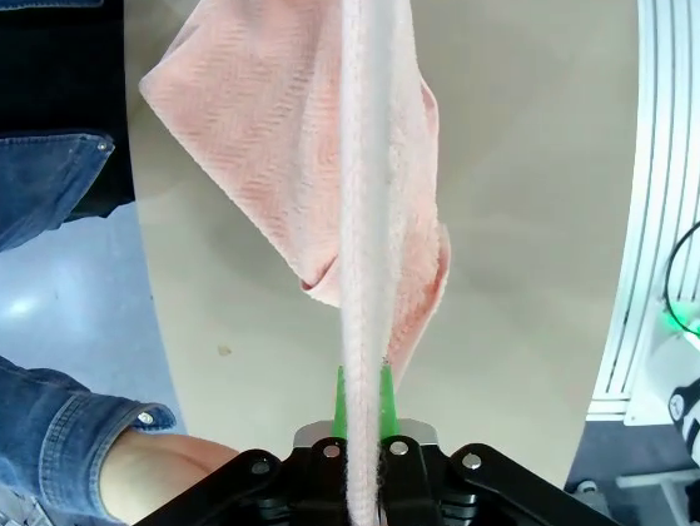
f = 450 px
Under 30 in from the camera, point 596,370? yes
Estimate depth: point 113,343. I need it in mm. 1838 mm
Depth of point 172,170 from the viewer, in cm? 52 cm
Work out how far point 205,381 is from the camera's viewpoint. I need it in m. 0.63 m
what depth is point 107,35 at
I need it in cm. 46 cm
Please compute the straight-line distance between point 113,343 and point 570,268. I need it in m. 1.93 m
